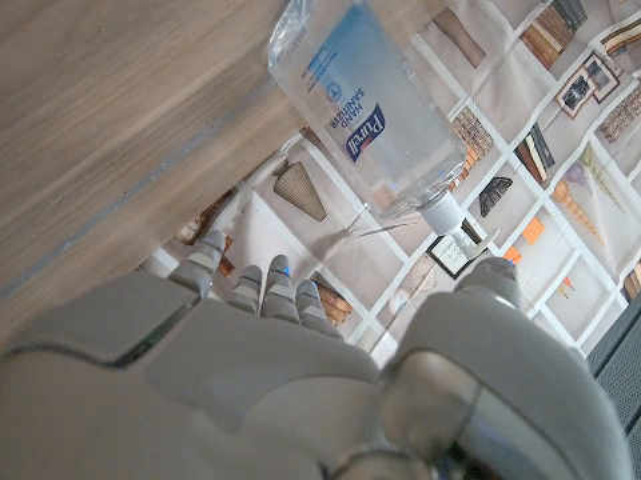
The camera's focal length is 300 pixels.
Operator: What's the camera depth reading for the bottle at <370, 114>?
Robot: Around 24.6 cm
Operator: Depth estimate for the spot at <116, 243>, please.
Robot: Around 36.8 cm
Operator: Need the camera-distance difference: the spot at <632, 227> minus the spot at <239, 158>.
Robot: Around 32.2 cm
Operator: The bottle at <370, 114> and the spot at <576, 134>: distance?
Robot: Around 80.8 cm
Operator: Between the spot at <604, 279> and the spot at <632, 227>, how far is it?
Robot: Around 15.1 cm
Operator: Depth to the spot at <576, 134>, please.
Robot: Around 76.6 cm
Operator: Which has the larger depth value, the spot at <233, 136> or the spot at <604, 279>?
Robot: The spot at <604, 279>
